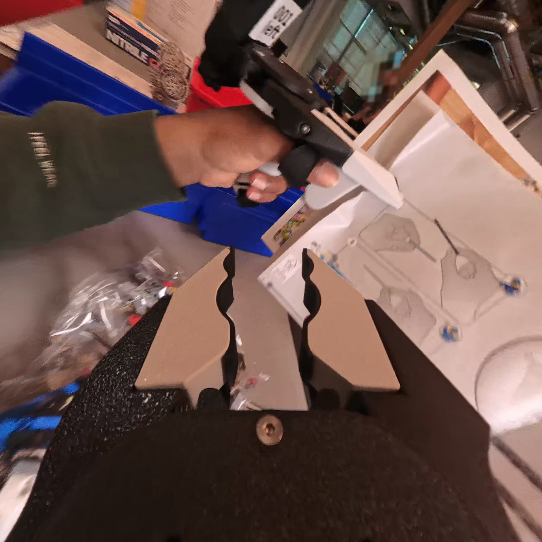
[request] How distant is the surface at (50, 94) from the surface at (253, 238)?
[a] 0.75 metres [b] 1.33 metres [c] 0.42 metres [d] 0.24 metres
[reply] c
[request] Can you tell how much farther the camera is from the surface at (50, 94) than from the surface at (192, 361)?
[a] 0.17 metres [b] 0.32 metres [c] 0.61 metres
[reply] b
[request] What distance is the surface at (253, 238) from the camera at?
[a] 0.80 metres [b] 0.26 metres [c] 1.43 metres [d] 0.45 metres
[reply] d
[request] Is it the surface at (13, 367) or the surface at (537, 122) that's farther from the camera?
[a] the surface at (13, 367) [b] the surface at (537, 122)
[reply] b
[request] What's the depth of the surface at (211, 279) in this frame?
[a] 0.15 metres [b] 0.10 metres [c] 0.05 metres [d] 0.07 metres
[reply] b
[request] Estimate how far from the lens the surface at (118, 198) is.
[a] 0.37 metres [b] 0.20 metres [c] 0.10 metres
[reply] b
[request] Please give distance of the surface at (13, 367) from the surface at (211, 279).
[a] 0.25 metres [b] 0.16 metres [c] 0.38 metres
[reply] a
